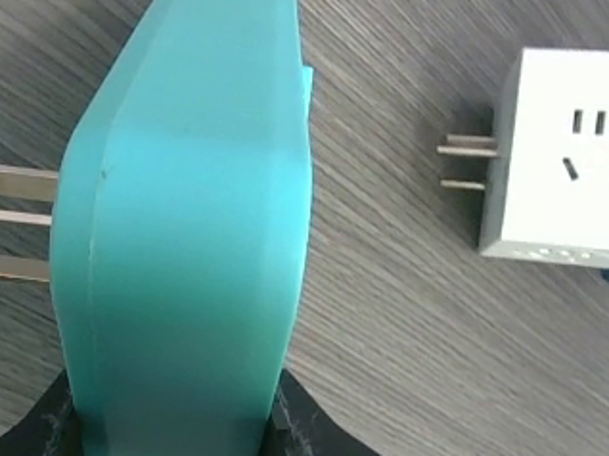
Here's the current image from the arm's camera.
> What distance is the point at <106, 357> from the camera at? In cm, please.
approximately 9.4 centimeters
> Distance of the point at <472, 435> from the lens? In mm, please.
approximately 289 millimeters
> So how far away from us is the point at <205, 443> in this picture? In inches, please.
approximately 4.4 inches
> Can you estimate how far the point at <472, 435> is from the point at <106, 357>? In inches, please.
approximately 8.7 inches
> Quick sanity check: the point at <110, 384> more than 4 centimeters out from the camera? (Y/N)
Y
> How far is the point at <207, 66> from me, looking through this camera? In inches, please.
approximately 4.5 inches
